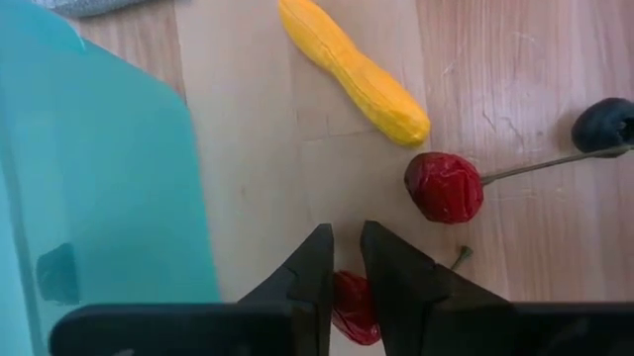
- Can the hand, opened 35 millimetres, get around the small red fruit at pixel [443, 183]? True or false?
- true
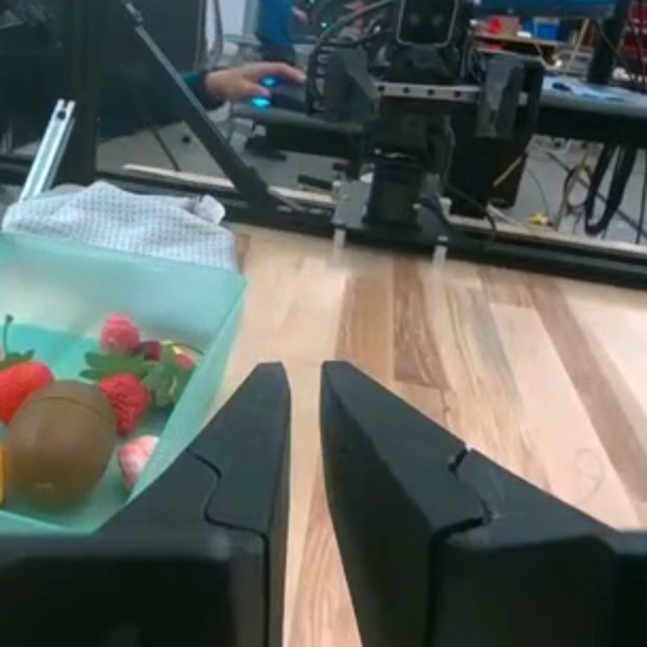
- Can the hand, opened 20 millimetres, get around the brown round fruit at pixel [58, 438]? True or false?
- false
